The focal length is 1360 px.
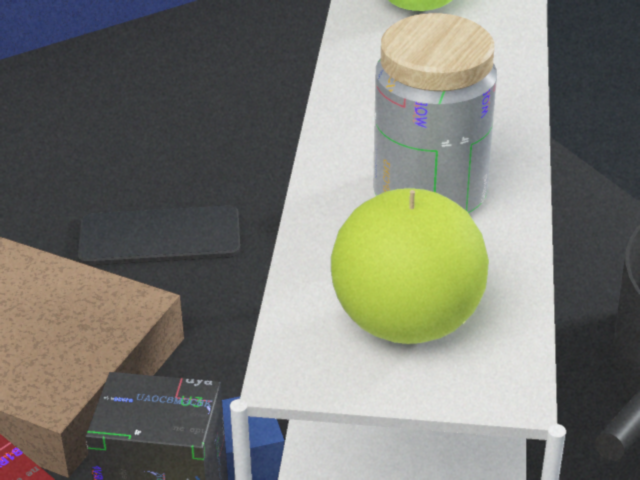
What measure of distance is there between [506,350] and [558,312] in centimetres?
57.2

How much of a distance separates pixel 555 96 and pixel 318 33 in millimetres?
1312

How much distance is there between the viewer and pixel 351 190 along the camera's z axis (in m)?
0.821

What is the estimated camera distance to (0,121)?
60.15 inches

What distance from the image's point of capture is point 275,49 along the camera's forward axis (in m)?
1.646

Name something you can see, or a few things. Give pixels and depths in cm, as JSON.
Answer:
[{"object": "jar", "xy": [435, 108], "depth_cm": 73.9}]

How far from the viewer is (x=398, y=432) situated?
90.3 centimetres

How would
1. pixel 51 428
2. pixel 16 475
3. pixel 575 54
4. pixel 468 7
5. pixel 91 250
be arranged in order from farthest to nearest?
pixel 575 54
pixel 91 250
pixel 51 428
pixel 468 7
pixel 16 475

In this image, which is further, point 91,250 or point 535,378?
point 91,250

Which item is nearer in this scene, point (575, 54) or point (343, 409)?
point (343, 409)

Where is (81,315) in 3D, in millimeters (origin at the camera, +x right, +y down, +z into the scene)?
(-209, 66, 1189)

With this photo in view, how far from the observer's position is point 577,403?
1.175 metres

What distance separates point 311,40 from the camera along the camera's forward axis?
166.2 centimetres

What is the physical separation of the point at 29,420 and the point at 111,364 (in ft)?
0.284

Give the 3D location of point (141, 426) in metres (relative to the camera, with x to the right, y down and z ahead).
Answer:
(-0.120, 0.126, 0.916)

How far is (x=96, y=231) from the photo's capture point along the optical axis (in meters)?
1.356

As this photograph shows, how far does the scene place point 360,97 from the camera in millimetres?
902

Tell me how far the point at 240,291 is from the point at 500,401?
0.637 metres
